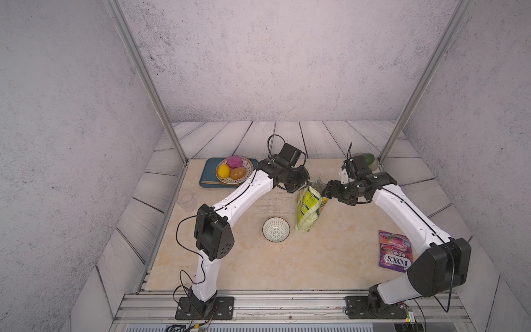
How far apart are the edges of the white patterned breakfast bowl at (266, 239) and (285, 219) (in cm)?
11.8
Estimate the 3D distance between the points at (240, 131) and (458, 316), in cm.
116.5
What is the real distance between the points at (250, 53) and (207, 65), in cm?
19.2
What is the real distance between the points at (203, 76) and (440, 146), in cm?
102.9
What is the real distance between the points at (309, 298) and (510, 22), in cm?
105.4
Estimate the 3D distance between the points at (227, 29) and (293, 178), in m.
0.61
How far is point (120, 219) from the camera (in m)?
0.75
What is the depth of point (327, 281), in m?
0.81
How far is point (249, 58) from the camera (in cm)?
85.6
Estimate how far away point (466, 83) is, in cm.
72.6
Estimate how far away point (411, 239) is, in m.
0.48
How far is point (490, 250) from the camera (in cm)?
65.7
